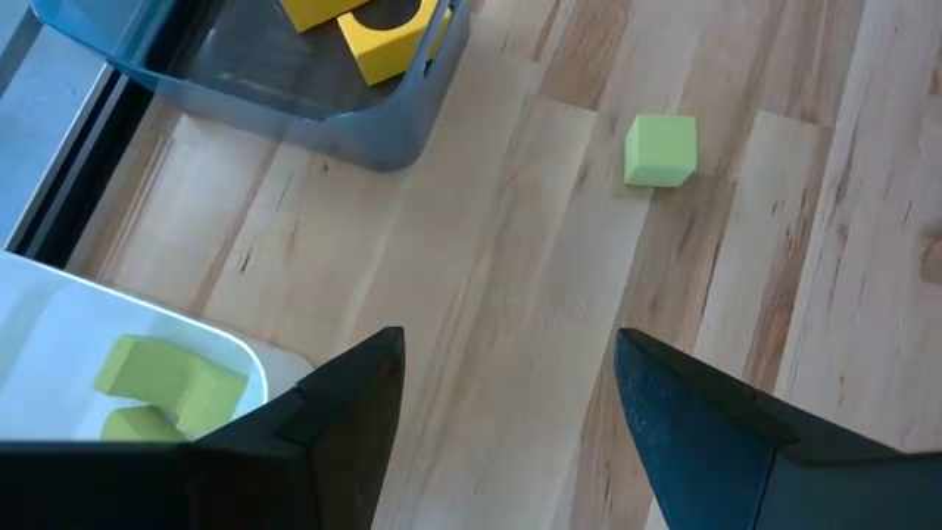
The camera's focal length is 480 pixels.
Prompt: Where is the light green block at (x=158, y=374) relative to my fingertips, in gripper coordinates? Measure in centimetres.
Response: It's 17.3 centimetres left, 7.8 centimetres down and 11.3 centimetres forward in the gripper's frame.

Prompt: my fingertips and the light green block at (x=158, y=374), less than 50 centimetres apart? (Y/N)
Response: Y

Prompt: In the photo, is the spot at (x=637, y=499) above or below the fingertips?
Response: The spot at (x=637, y=499) appears below the fingertips in the photo.

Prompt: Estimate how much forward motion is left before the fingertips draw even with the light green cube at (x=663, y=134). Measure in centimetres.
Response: Roughly 16.3 centimetres ahead of the tips.

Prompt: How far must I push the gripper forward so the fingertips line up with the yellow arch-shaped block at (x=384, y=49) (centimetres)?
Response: I'd say 20.3 centimetres.

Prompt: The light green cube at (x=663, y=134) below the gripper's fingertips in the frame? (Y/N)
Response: N.

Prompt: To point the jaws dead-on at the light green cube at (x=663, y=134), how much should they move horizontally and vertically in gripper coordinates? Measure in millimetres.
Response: To center the light green cube at (x=663, y=134) on the tool axis, the gripper moves 89 millimetres right and 37 millimetres up.

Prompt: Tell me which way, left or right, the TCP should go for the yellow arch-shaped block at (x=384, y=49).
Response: Left, as far as I can tell.

